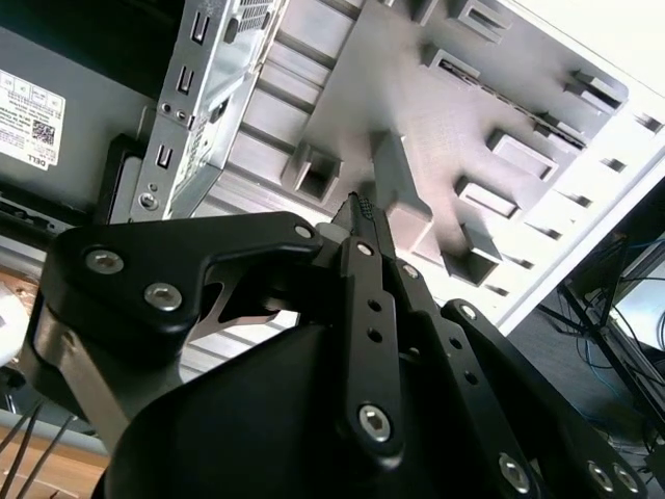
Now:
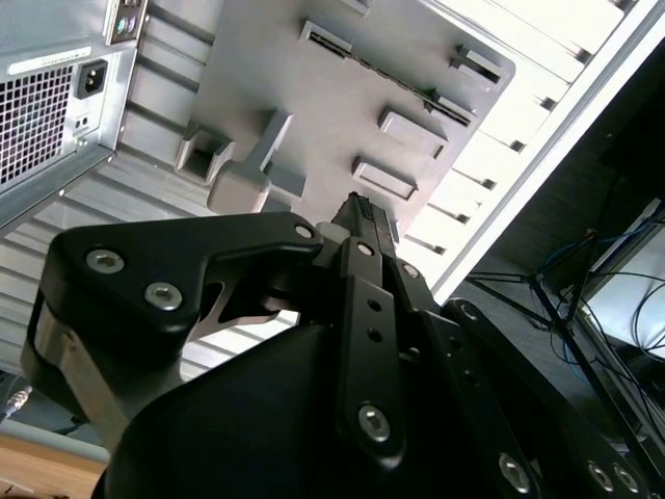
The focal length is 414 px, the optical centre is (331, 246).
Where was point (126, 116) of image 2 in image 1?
[237, 137]
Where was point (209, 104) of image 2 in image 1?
[322, 125]
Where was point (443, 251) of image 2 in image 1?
[531, 266]
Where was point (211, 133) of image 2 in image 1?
[323, 154]
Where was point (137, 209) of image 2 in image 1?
hidden
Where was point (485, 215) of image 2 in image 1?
[578, 232]
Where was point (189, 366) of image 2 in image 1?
hidden
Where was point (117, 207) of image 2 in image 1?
hidden
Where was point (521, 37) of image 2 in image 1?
[637, 63]
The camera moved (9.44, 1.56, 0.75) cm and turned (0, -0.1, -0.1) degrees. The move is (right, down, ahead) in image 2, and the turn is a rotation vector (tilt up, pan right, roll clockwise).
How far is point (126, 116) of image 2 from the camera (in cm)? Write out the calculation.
Same point in image 1: (237, 137)
Lens distortion: small
Corrected for the turn = (237, 137) rotated by (0, 0.1, 0.1) degrees = (238, 137)
Disparity in x = 238 - 126 = 112 px
Pixels from centre = 238 - 331 = -93 px
Depth = (focal length * move right - pixels from centre * move ahead) / disparity = (414 * 9.44 - (-93) * 0.75) / 112 = (3908.16 - (-69.75)) / 112 = 3977.91 / 112 = 35.5 cm
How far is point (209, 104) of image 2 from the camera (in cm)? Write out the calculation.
Same point in image 1: (322, 125)
Lens distortion: small
Corrected for the turn = (322, 125) rotated by (0, 0.1, 0.1) degrees = (323, 125)
Disparity in x = 323 - 209 = 114 px
Pixels from centre = 323 - 331 = -8 px
Depth = (focal length * move right - pixels from centre * move ahead) / disparity = (414 * 9.44 - (-8) * 0.75) / 114 = (3908.16 - (-6)) / 114 = 3914.16 / 114 = 34.3 cm
